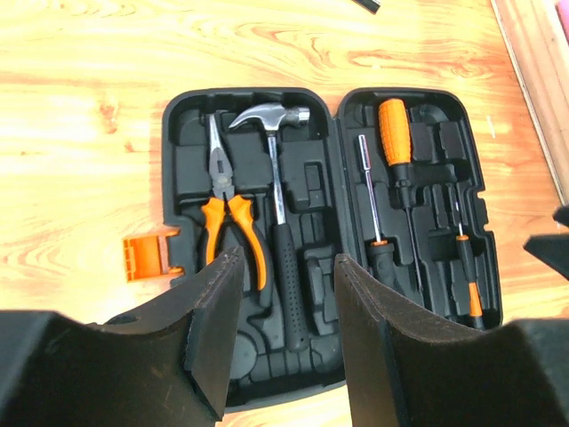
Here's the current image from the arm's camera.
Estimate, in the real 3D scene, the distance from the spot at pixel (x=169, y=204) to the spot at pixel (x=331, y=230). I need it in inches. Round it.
Roughly 5 in.

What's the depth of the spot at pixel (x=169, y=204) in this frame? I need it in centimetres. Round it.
Roughly 26 cm.

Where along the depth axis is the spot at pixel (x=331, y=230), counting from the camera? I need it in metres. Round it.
Roughly 0.31 m.

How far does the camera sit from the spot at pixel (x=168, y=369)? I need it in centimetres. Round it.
Roughly 6 cm.

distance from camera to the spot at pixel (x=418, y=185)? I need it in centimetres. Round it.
Roughly 35 cm.

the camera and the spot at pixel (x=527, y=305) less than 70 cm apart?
Yep.

